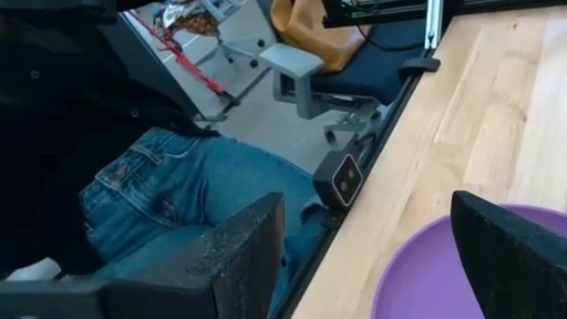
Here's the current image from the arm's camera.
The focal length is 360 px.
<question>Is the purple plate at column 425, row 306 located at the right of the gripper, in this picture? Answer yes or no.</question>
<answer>Yes</answer>
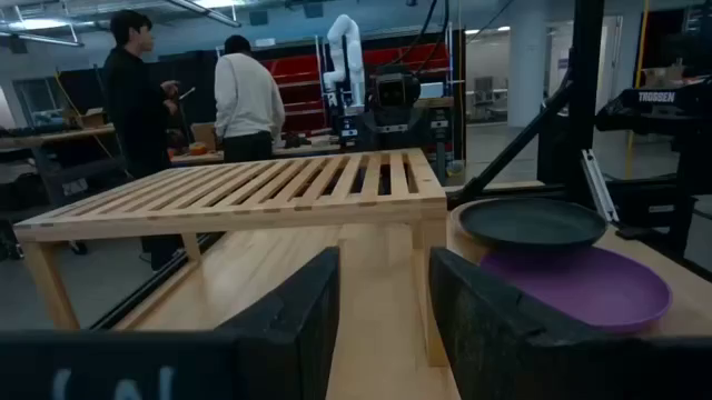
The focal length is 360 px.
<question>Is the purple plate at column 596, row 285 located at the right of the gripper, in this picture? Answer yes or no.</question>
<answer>Yes</answer>
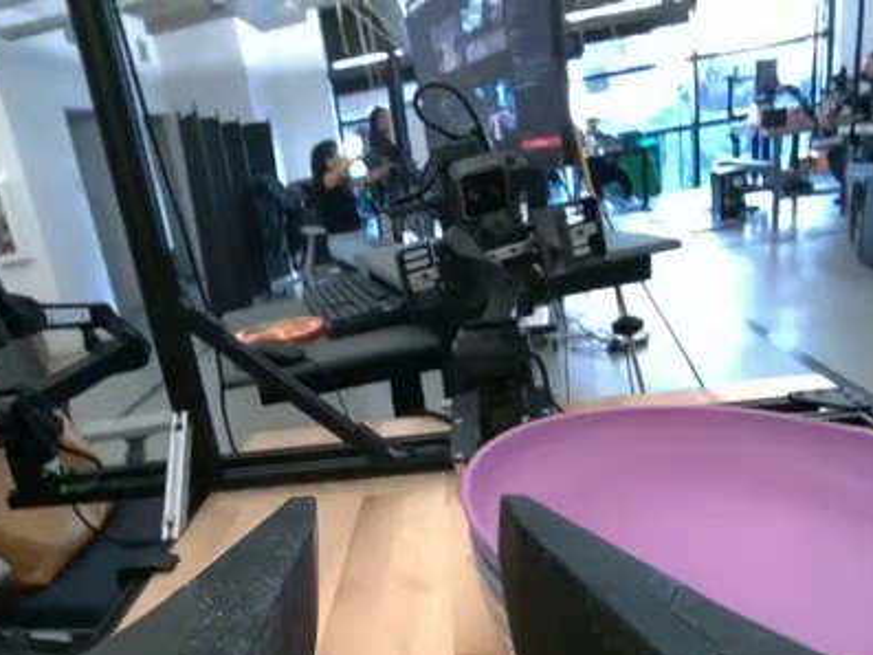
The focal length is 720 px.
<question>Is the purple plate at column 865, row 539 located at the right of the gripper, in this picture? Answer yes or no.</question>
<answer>Yes</answer>
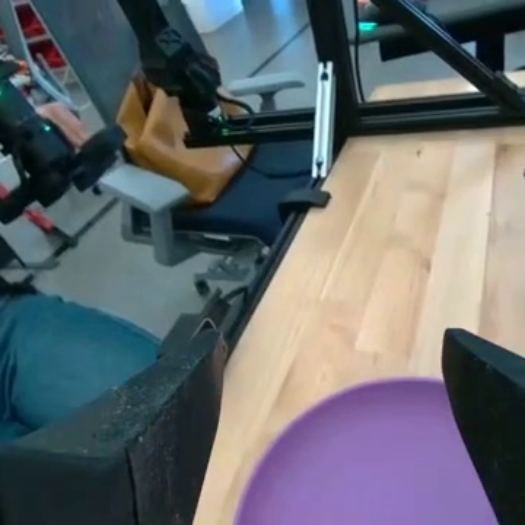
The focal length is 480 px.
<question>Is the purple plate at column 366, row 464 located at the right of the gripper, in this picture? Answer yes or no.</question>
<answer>Yes</answer>
